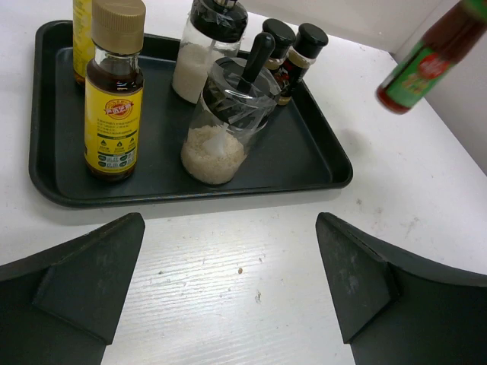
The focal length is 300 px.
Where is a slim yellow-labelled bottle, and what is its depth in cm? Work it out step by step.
Location: (114, 87)
Edge pixels: (85, 89), (141, 91)
Apparent size = √((141 − 85)² + (91 − 89)²) = 56 px
Actual size ≈ 3.6 cm
Depth = focal length × actual size ÷ apparent size = 300 × 3.6 ÷ 56 = 19.3 cm
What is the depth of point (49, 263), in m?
0.083
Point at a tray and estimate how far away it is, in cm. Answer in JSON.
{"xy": [298, 155], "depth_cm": 38.6}
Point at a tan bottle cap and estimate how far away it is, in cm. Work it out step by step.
Location: (117, 19)
Edge pixels: (92, 26), (143, 27)
Apparent size = √((143 − 92)² + (27 − 26)²) = 51 px
Actual size ≈ 2.8 cm
Depth = focal length × actual size ÷ apparent size = 300 × 2.8 ÷ 51 = 16.5 cm
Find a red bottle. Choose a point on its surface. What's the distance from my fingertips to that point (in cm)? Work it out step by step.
Where the fingertips would meet: at (228, 219), depth ≈ 14.9 cm
Red bottle: at (455, 33), depth ≈ 29.8 cm
Forward = object depth − fingertip depth = 29.8 − 14.9 = 14.9 cm
Right of the fingertips ≈ 22.5 cm
Down from the fingertips ≈ -17.2 cm
Total distance = √(forward² + right² + down²) = √(14.9² + 22.5² + (-17.2)²) = 32.0 cm
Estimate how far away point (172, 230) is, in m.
0.265
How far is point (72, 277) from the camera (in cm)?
8.9
